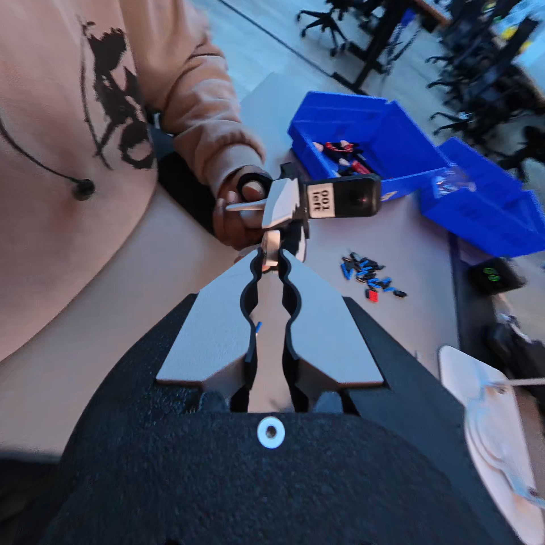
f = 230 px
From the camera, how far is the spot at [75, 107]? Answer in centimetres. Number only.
19.2

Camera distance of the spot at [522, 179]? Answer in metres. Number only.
3.172

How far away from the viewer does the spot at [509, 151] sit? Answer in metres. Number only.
3.194

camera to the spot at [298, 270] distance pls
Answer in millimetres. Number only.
111

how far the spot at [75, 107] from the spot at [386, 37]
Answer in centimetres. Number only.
315.6

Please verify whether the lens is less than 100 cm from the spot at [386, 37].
Nope.

